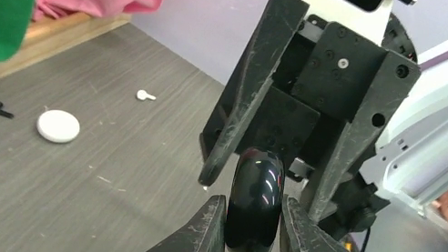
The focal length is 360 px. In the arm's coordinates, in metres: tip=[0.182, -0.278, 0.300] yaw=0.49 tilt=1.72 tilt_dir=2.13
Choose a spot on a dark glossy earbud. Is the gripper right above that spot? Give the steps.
Dark glossy earbud: at (255, 204)
Going straight down, the gripper lands at: (249, 203)
Error right in the picture ≈ -0.004 m
Error up in the picture ≈ -0.015 m
Picture right, in the arm's axes = (cos(yaw), sin(yaw)) = (cos(0.49), sin(0.49)) = (0.882, 0.471)
Picture up, in the arm's axes = (-sin(yaw), cos(yaw)) = (-0.471, 0.882)
Move = error right × picture right + error up × picture up = -0.004 × (0.882, 0.471) + (-0.015) × (-0.471, 0.882) = (0.004, -0.015) m
Goal = tip + move = (0.182, -0.278) + (0.004, -0.015) = (0.186, -0.293) m
Length of the move = √(0.004² + (-0.015)²) = 0.016 m
Lined up (within 0.02 m)? 0.016 < 0.02, so yes
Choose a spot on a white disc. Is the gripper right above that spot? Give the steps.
White disc: at (58, 126)
Going straight down, the gripper lands at: (249, 203)
Error right in the picture ≈ -0.158 m
Error up in the picture ≈ 0.278 m
Picture right, in the arm's axes = (cos(yaw), sin(yaw)) = (cos(0.49), sin(0.49)) = (0.882, 0.471)
Picture up, in the arm's axes = (-sin(yaw), cos(yaw)) = (-0.471, 0.882)
Move = error right × picture right + error up × picture up = -0.158 × (0.882, 0.471) + 0.278 × (-0.471, 0.882) = (-0.270, 0.171) m
Goal = tip + move = (0.182, -0.278) + (-0.270, 0.171) = (-0.088, -0.107) m
Length of the move = √((-0.270)² + 0.171²) = 0.320 m
Lined up (within 0.02 m)? 0.320 ≥ 0.02, so no
